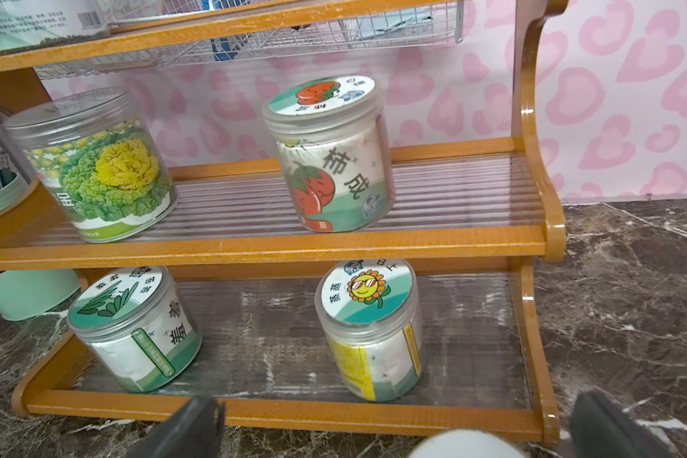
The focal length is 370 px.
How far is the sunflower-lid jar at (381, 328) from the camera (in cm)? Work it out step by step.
Real size: about 7.7 cm
Opposite edges: (326, 336), (421, 323)
Apparent size = sqrt((421 - 326)^2 + (336 - 323)^2) = 96 px
Distance = focal length * real size / apparent size = 370 * 7.7 / 96 = 29.7 cm
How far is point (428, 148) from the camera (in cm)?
35.3
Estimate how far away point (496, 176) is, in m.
0.305
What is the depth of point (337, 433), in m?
0.316
